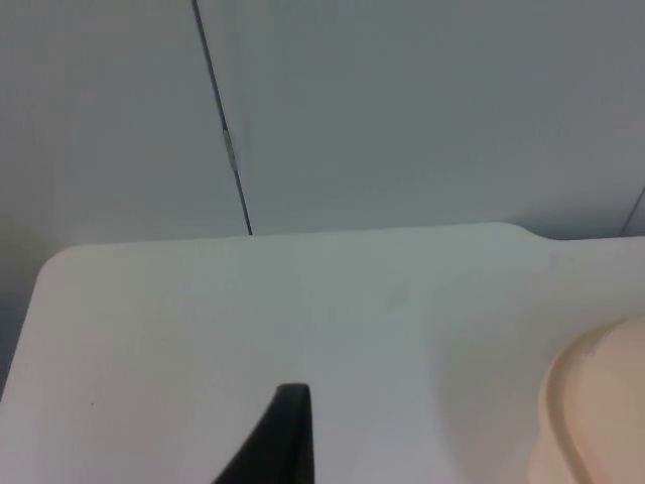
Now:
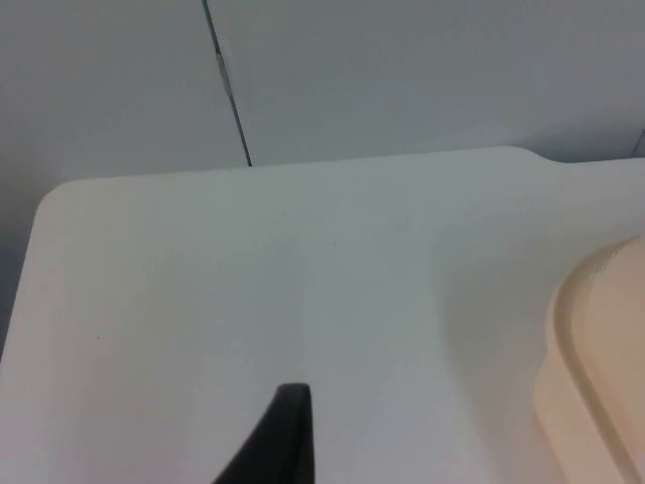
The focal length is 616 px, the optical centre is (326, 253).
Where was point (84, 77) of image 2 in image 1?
[94, 148]
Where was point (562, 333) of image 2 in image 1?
[556, 411]
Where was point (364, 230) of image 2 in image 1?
[361, 300]
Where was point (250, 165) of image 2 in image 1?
[250, 234]
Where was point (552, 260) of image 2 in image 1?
[546, 335]
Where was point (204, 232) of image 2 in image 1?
[203, 298]
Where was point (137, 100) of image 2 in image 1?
[145, 170]
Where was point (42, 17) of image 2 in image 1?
[58, 92]
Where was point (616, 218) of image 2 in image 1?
[608, 295]
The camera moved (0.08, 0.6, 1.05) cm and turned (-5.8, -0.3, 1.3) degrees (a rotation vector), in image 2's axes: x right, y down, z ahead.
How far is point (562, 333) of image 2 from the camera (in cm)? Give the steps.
In image 1: (556, 411)
Lens distortion: small
Without the rotation = (556, 411) rotated by (5.8, 0.3, -1.3) degrees = (558, 341)
Shift in y = 341 − 333 = 8 px, too small to triangulate
Depth ≈ 37.2 cm
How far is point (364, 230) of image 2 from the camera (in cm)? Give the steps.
In image 1: (361, 300)
Lens distortion: small
Without the rotation = (361, 300) rotated by (5.8, 0.3, -1.3) degrees = (364, 237)
Shift in y = 237 − 230 = 7 px, too small to triangulate
Depth ≈ 58.3 cm
